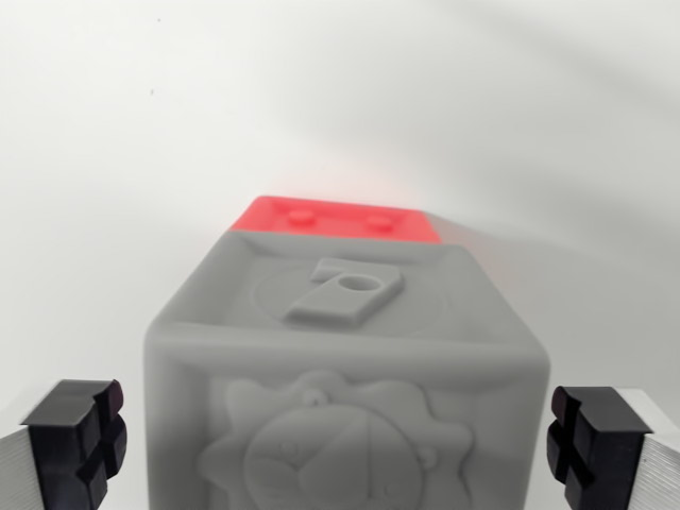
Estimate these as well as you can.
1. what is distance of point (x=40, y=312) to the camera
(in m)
0.182 meters
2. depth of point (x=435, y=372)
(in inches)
2.9 inches
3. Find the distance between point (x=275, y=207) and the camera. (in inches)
6.3 inches
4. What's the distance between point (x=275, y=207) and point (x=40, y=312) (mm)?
91 millimeters
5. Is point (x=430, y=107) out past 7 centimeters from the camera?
Yes
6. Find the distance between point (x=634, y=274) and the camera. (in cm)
17.9 centimeters
